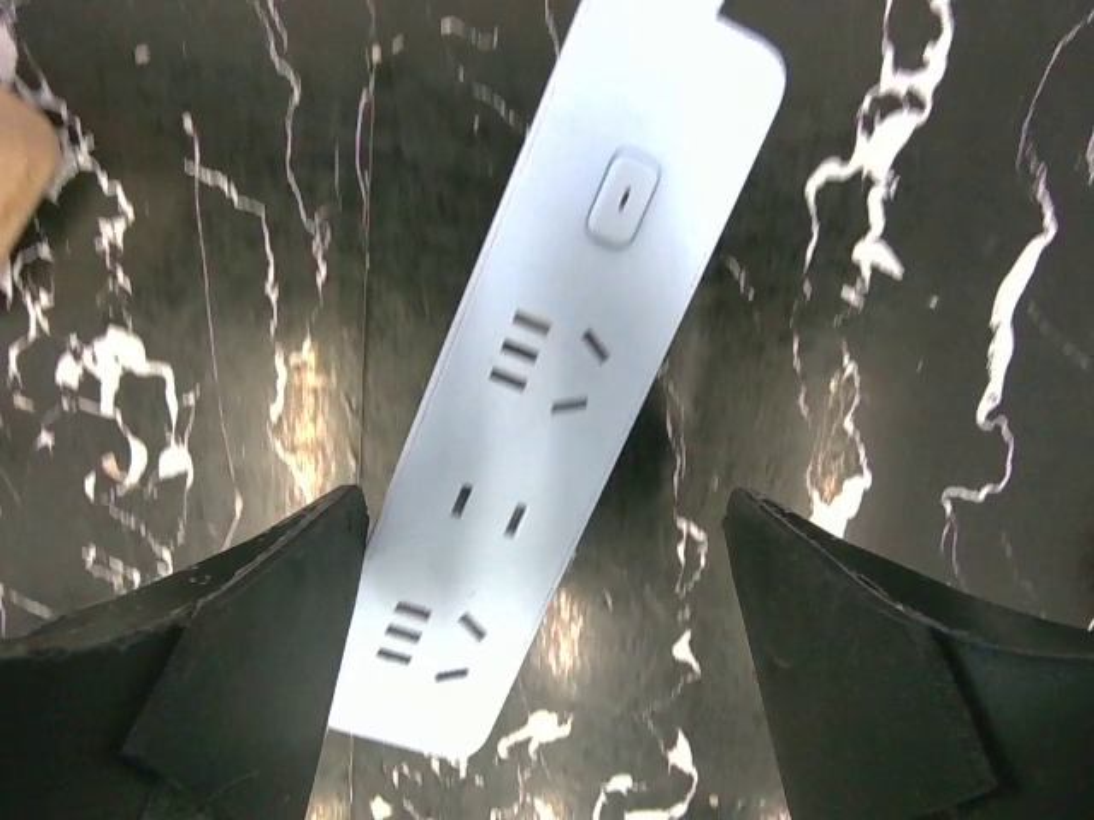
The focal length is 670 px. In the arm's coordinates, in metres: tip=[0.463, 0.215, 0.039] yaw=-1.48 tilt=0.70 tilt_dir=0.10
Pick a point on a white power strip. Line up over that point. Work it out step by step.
White power strip: at (662, 94)
Where the gripper would land: (545, 504)
Offset right in the picture: about 0.021 m
Offset up in the picture: about 0.079 m
Picture right, in the arm's axes = (cos(yaw), sin(yaw)) = (cos(-1.48), sin(-1.48)) = (0.091, -0.996)
Picture up, in the arm's axes = (-sin(yaw), cos(yaw)) = (0.996, 0.091)
Move = offset right * picture right + offset up * picture up = 0.021 * (0.091, -0.996) + 0.079 * (0.996, 0.091) = (0.081, -0.014) m
New position = tip + move = (0.463, 0.215) + (0.081, -0.014) = (0.544, 0.201) m
Length of the move = sqrt(0.081^2 + (-0.014)^2) = 0.082 m
Already lined up (within 0.02 m)? 0.082 >= 0.02, so no
